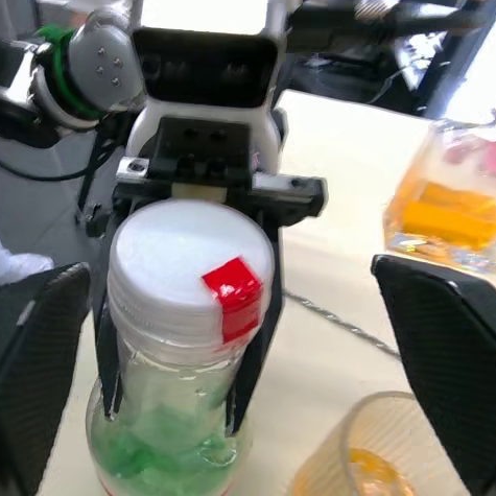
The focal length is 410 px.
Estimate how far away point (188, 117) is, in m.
0.15
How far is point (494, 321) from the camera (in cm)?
6.5
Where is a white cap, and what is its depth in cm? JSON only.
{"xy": [165, 312], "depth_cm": 8.0}
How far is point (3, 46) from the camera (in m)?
0.30
